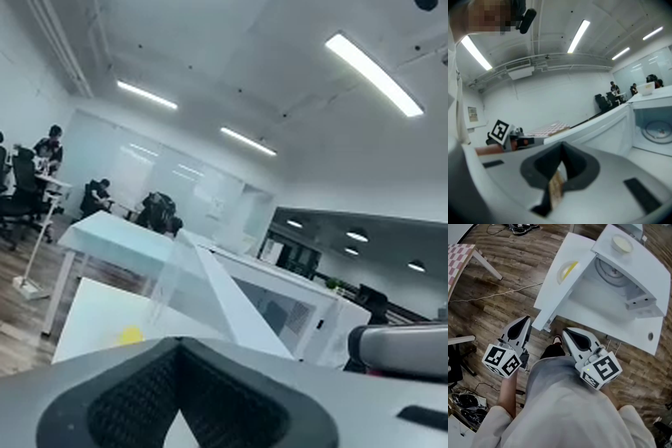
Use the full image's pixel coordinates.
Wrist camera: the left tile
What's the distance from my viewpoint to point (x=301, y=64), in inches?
135.8 inches
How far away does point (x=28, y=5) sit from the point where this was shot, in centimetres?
201.4 centimetres
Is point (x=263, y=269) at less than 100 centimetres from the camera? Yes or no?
yes
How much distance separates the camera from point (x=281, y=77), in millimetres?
3956 millimetres
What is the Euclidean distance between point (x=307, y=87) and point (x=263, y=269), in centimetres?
443.7 centimetres
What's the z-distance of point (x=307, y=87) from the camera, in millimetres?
3946 millimetres
